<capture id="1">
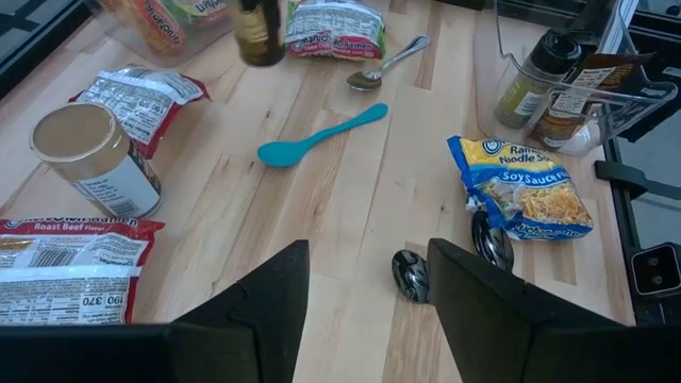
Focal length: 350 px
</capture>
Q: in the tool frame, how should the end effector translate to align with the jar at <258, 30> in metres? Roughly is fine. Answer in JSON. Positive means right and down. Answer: {"right_m": -0.09, "down_m": -0.09}
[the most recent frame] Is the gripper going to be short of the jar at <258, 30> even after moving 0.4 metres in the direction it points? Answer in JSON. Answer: {"answer": false}
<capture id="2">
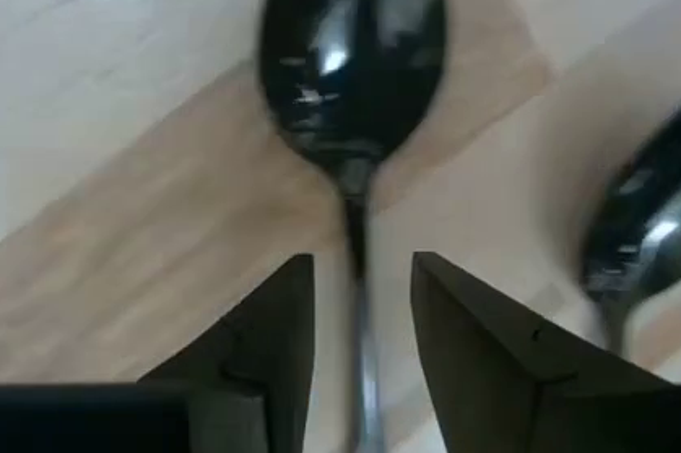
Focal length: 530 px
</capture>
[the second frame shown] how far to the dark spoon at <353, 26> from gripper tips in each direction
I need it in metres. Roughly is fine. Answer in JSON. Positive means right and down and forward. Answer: {"right_m": 0.00, "down_m": -0.05, "forward_m": 0.00}
